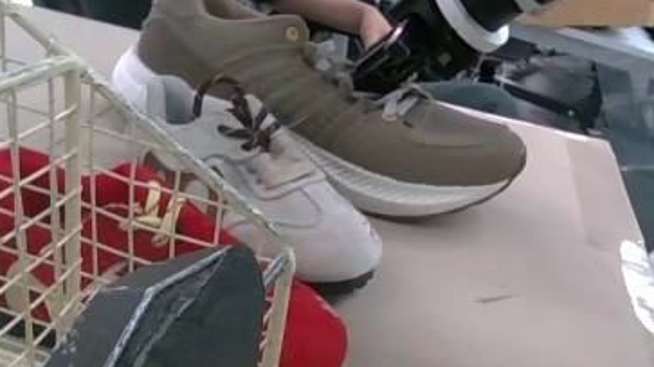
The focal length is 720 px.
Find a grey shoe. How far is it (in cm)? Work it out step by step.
Location: (402, 155)
Edge pixels: (152, 13), (489, 199)
Apparent size = √((489 − 152)² + (199 − 13)²) = 385 px
Actual size ≈ 23.2 cm
Depth = focal length × actual size ÷ apparent size = 720 × 23.2 ÷ 385 = 43.4 cm
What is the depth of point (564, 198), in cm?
52.8
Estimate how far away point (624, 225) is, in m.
0.511
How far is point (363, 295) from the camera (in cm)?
37.5
